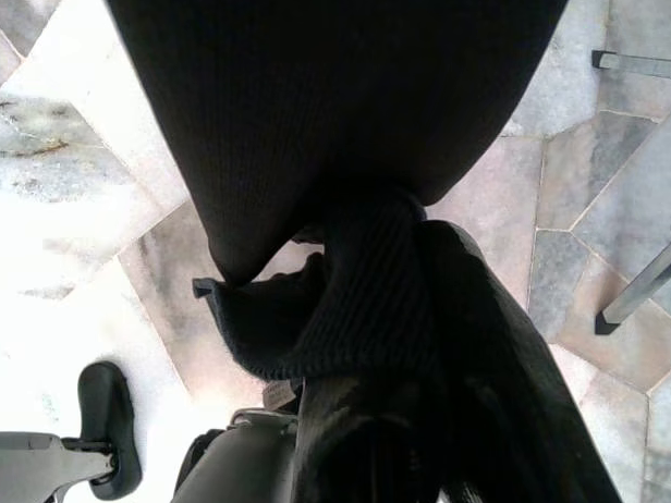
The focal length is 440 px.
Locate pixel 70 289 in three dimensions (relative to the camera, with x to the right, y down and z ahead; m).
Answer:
(-0.391, 0.055, 0.653)

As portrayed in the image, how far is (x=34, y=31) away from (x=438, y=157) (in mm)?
841

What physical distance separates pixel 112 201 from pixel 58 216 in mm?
85

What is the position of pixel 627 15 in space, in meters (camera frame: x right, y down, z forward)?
(0.463, -0.374, 0.692)

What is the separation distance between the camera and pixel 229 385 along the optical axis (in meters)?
0.639

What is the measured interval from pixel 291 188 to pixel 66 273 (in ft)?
2.289

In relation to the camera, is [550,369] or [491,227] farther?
[491,227]

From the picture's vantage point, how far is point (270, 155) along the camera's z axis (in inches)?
2.72

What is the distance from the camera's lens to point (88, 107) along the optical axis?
26.59 inches

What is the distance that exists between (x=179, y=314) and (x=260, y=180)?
621 mm

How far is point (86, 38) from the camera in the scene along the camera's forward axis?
0.684 m

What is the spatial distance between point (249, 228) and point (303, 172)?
2.1 centimetres

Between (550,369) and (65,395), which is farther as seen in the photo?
(65,395)

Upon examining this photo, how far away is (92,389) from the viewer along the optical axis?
2.028ft

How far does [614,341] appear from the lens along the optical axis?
655mm

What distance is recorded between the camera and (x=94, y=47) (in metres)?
0.682

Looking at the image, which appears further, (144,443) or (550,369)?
(144,443)

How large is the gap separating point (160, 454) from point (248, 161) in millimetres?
682

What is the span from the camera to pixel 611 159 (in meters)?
0.674

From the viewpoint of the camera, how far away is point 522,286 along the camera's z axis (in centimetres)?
65.9

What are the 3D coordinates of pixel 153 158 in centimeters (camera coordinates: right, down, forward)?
(-27.5, -14.1, 66.6)
